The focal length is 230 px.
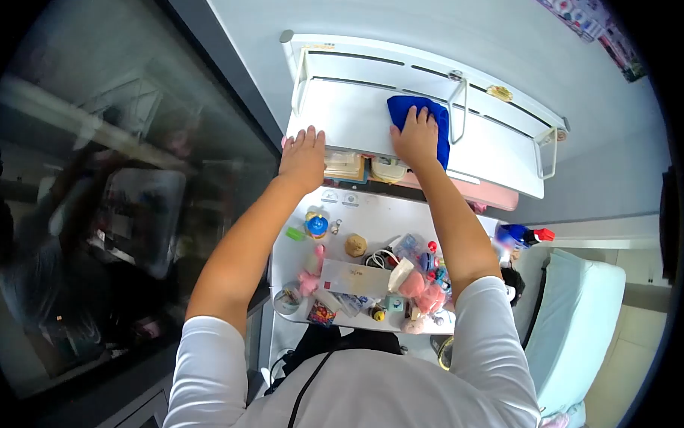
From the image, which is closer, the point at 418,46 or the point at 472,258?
the point at 472,258

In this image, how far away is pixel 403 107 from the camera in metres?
0.509

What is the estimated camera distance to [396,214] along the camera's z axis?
737 mm

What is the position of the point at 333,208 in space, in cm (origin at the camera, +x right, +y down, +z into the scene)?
(-2.8, -1.6, 73.5)

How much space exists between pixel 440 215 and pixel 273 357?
1.449 metres

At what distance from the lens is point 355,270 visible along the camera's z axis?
629 millimetres

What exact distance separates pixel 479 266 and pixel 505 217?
27.05 inches

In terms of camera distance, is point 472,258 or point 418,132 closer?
point 472,258

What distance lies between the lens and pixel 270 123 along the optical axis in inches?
35.02

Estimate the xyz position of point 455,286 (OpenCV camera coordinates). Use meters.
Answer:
(0.192, 0.119, 0.340)

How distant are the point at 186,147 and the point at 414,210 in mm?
1036

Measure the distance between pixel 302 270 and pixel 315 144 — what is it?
0.368 m

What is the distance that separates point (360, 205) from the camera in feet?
2.432

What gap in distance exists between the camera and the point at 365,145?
0.540m

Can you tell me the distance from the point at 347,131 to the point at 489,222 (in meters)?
0.616

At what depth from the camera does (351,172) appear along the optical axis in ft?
2.162

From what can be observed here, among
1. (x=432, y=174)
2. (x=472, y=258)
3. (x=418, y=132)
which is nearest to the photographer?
(x=472, y=258)

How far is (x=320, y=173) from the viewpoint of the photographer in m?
0.456

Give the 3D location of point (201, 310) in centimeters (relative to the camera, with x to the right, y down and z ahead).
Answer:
(-18.2, 12.5, 24.0)

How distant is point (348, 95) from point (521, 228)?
2.276 ft

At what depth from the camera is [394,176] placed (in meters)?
0.685

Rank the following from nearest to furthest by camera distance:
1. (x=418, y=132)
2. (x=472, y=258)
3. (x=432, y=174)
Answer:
(x=472, y=258), (x=432, y=174), (x=418, y=132)
